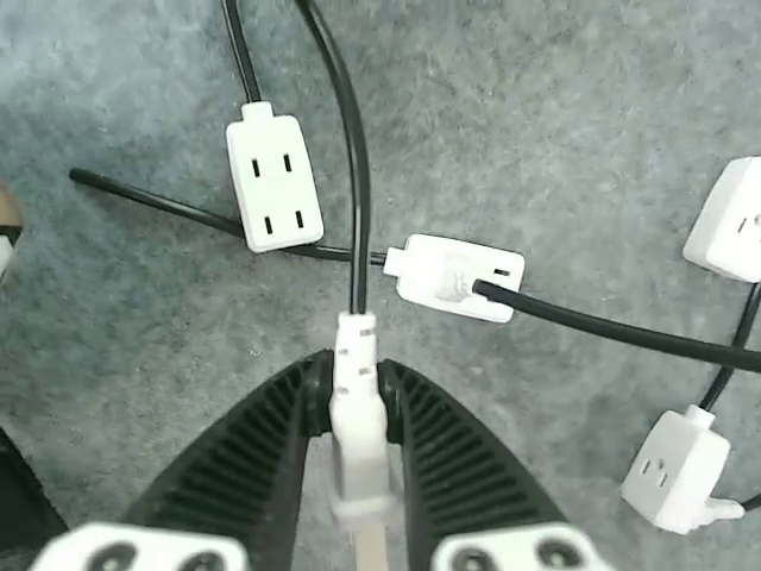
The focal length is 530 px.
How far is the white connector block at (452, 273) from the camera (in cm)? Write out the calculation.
Real span ≈ 3.0 cm
Edges: (444, 311), (460, 240)
Span in pixels = √((460 − 444)² + (311 − 240)²) = 73 px
Depth = focal length × real span / span in pixels = 530 × 3.0 / 73 = 21.8 cm
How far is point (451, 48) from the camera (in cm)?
22.3
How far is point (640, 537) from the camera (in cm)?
27.3
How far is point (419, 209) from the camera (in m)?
0.233
